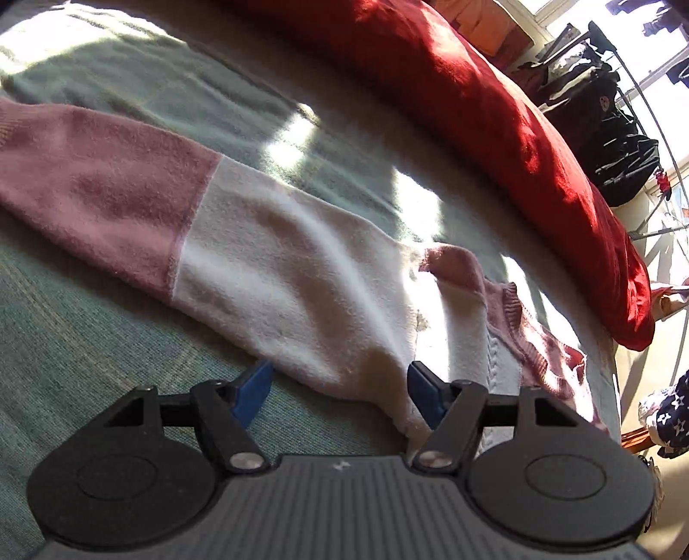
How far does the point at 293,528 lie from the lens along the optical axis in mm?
43

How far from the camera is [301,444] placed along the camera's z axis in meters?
0.155

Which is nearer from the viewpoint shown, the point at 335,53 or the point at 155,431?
the point at 155,431

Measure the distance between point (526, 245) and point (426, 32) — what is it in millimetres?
383

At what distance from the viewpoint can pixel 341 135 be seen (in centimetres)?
31.2

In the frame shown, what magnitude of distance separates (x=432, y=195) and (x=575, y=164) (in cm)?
50.0

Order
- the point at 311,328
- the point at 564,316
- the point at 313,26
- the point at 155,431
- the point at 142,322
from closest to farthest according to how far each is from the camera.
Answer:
the point at 155,431 < the point at 142,322 < the point at 311,328 < the point at 313,26 < the point at 564,316

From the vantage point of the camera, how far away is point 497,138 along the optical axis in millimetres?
400

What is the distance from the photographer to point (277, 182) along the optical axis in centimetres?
22.5

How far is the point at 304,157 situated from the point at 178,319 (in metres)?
0.181

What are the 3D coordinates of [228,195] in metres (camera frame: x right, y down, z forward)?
(-0.074, -0.063, 0.196)

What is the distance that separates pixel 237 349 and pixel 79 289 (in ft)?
0.303

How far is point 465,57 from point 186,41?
435 millimetres

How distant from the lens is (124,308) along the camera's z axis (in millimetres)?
135

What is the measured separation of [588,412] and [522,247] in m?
0.283

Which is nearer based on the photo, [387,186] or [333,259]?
[333,259]

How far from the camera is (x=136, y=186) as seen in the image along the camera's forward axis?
162 millimetres

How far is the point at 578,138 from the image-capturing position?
93.9 centimetres

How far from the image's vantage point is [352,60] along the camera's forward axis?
36.0cm

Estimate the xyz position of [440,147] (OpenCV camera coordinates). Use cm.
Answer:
(14.8, -21.3, 42.7)

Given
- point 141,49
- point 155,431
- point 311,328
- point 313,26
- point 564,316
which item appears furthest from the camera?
point 564,316

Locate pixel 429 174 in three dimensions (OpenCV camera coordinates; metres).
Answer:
(0.110, -0.145, 0.371)

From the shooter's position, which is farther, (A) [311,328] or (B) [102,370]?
(A) [311,328]
